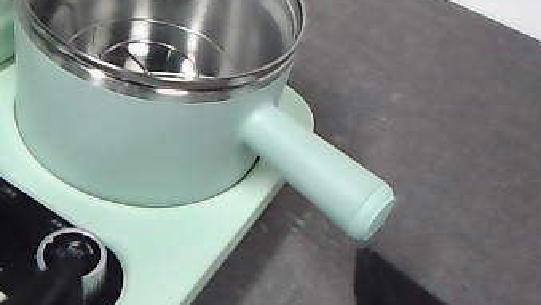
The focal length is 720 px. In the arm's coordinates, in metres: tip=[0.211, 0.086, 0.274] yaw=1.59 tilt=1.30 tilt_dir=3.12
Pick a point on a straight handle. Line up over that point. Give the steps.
Straight handle: at (316, 171)
Going straight down, the gripper lands: below the picture
Error right in the picture ≈ 0.071 m
Error up in the picture ≈ 0.183 m
Picture right, in the arm's axes = (cos(yaw), sin(yaw)) = (cos(1.59), sin(1.59)) = (-0.019, 1.000)
Picture up, in the arm's axes = (-sin(yaw), cos(yaw)) = (-1.000, -0.019)
Move = error right · picture right + error up · picture up = 0.071 · (-0.019, 1.000) + 0.183 · (-1.000, -0.019) = (-0.184, 0.068) m
New position = tip + move = (0.211, 0.086) + (-0.184, 0.068) = (0.027, 0.154) m
Length of the move = √((-0.184)² + 0.068²) = 0.196 m
Lined up already (within 0.02 m)? 0.196 ≥ 0.02, so no
